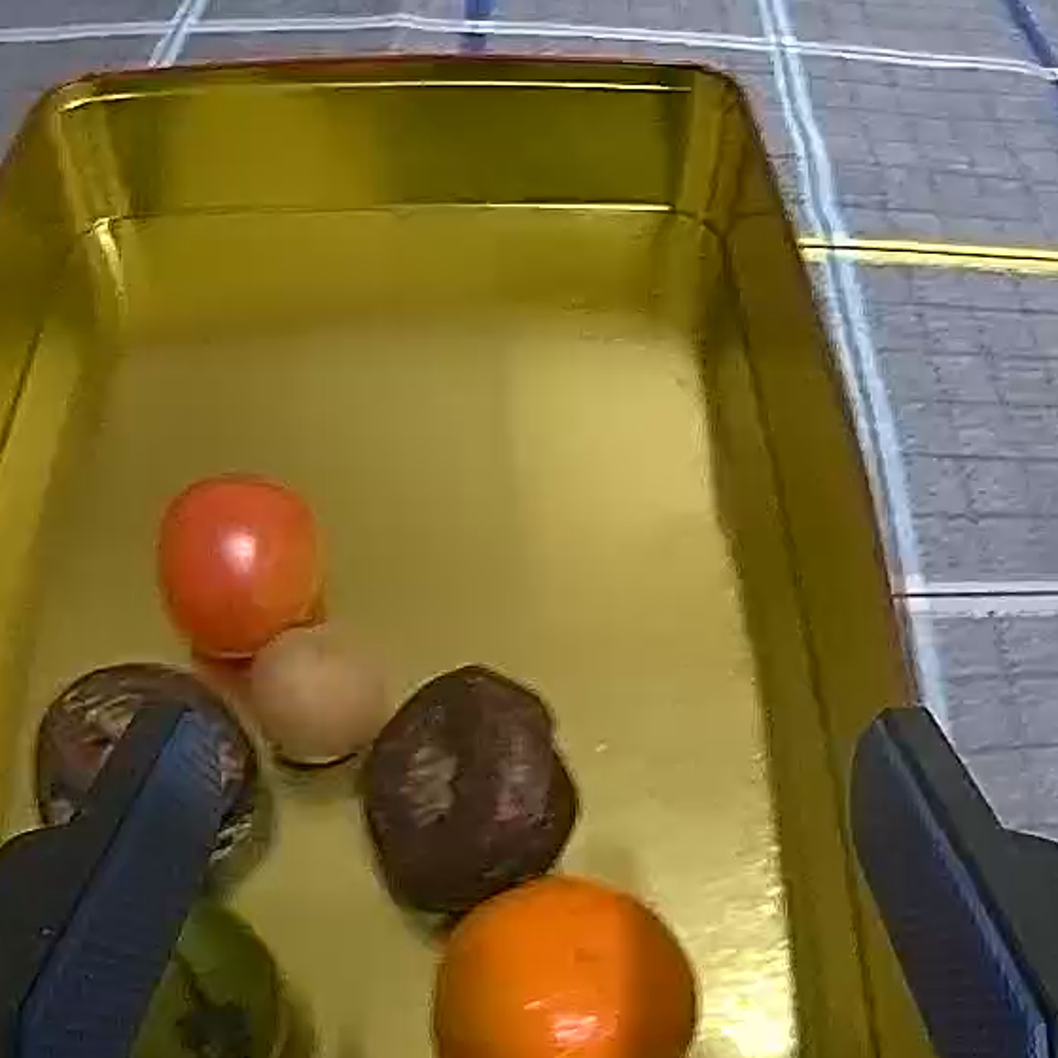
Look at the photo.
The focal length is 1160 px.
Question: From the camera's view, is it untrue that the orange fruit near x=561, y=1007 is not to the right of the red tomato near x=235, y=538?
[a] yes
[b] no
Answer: [a]

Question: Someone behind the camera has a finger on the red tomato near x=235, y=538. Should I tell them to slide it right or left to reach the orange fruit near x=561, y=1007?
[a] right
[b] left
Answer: [a]

